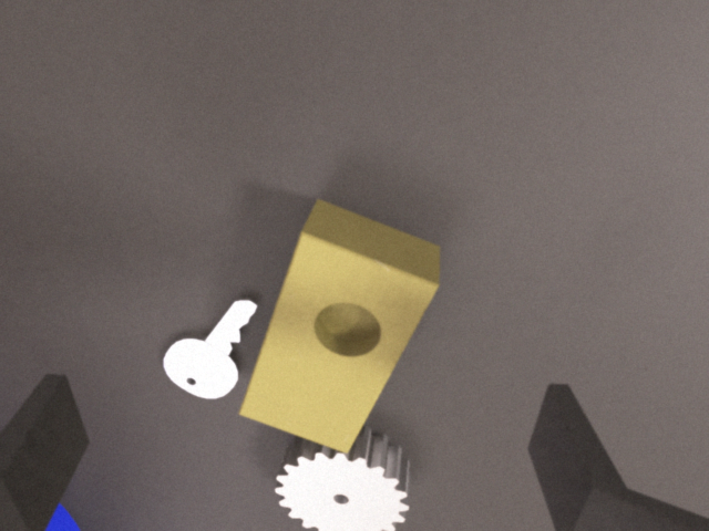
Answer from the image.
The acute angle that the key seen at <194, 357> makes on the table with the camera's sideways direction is 54°.
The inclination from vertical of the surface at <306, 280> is 90°.
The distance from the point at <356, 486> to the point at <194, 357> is 6.9 cm.
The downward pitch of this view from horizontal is 58°.
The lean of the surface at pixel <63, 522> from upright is 23°.
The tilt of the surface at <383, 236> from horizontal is 90°.
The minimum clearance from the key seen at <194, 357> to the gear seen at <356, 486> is 3.0 cm.
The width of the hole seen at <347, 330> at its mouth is 1.8 cm.
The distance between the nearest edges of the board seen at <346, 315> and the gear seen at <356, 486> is 0.8 cm.
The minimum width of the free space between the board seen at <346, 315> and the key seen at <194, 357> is 0.5 cm.
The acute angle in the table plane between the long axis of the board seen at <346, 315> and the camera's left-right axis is 70°.
